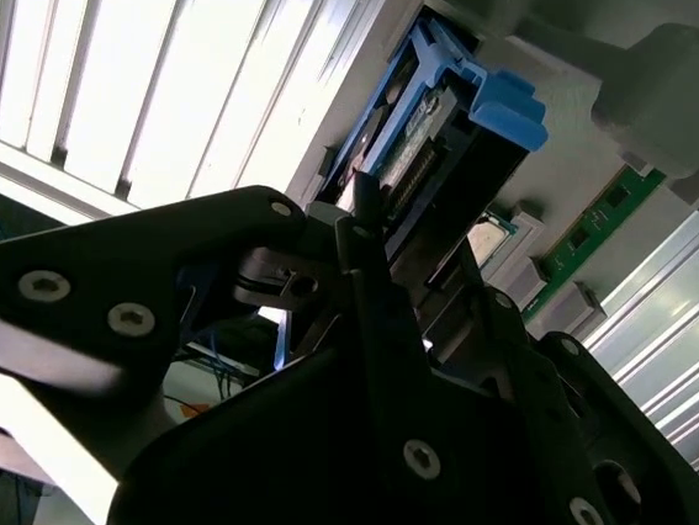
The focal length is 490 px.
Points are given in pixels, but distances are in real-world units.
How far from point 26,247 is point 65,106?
0.247 meters

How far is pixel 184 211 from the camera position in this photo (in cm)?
9.7

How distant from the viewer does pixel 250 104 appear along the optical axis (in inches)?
10.51

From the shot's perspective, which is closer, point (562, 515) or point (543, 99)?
point (562, 515)

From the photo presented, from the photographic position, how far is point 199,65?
25.8 cm

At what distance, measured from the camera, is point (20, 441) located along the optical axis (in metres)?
0.072

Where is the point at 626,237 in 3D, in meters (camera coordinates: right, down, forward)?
(0.164, -0.015, 0.281)

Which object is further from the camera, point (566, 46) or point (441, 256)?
point (566, 46)

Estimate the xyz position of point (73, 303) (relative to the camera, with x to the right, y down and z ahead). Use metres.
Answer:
(-0.039, 0.006, 0.069)

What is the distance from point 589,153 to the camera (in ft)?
0.841

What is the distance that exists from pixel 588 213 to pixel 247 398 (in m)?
0.253

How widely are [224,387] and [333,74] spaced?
3.930ft

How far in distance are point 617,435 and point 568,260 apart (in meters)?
0.187

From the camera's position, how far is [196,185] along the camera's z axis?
29.7cm

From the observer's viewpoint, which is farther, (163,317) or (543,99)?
(543,99)

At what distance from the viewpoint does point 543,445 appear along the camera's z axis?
0.251 ft

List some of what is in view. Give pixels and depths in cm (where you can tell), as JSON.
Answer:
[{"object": "green memory stick", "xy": [594, 231], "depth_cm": 26.2}, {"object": "disk", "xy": [441, 126]}, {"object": "chip", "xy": [497, 231], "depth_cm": 27.2}]

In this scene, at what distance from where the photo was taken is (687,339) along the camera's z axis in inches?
12.67
